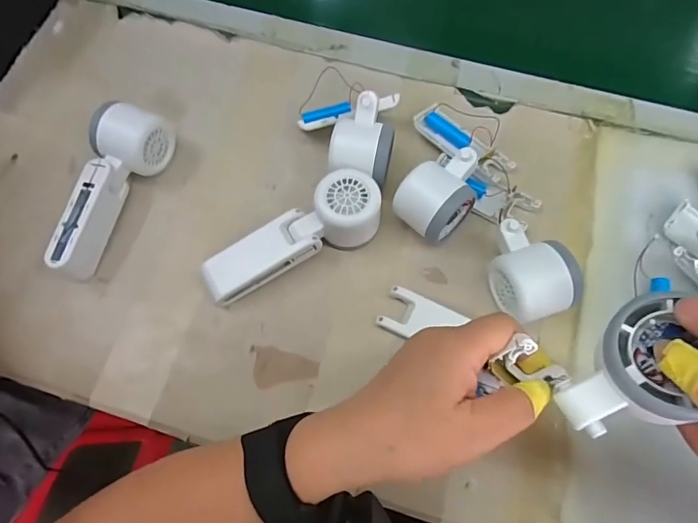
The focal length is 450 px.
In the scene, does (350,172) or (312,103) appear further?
(312,103)

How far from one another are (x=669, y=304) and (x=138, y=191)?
0.43 m

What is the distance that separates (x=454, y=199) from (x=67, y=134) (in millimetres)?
384

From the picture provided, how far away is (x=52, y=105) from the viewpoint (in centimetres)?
45.8

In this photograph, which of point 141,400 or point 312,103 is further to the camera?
point 312,103

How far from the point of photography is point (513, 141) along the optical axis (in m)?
0.45

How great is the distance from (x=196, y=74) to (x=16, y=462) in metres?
0.49

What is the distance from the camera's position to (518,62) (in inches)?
25.32

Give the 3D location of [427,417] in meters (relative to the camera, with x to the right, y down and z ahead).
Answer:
(0.038, 0.075, 0.214)

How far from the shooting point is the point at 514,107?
0.46 m

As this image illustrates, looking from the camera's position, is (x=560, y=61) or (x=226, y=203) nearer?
(x=226, y=203)

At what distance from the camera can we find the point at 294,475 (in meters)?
0.23

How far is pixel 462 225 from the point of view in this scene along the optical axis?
16.44 inches

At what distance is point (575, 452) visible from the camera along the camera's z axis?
0.35 m

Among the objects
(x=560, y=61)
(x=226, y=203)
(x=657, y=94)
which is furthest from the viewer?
(x=560, y=61)

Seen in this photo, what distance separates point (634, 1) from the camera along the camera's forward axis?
557mm

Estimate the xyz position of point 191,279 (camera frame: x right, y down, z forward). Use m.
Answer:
(-0.142, 0.016, 0.405)

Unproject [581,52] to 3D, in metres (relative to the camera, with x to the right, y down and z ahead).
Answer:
(0.314, -0.283, 0.605)

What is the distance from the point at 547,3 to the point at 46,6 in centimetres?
61.4

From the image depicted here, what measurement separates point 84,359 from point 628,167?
525mm

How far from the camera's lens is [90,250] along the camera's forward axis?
1.307 feet

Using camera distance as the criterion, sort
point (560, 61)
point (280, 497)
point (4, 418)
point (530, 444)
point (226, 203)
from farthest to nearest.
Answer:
point (560, 61), point (4, 418), point (226, 203), point (530, 444), point (280, 497)

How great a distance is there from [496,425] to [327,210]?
0.22 meters
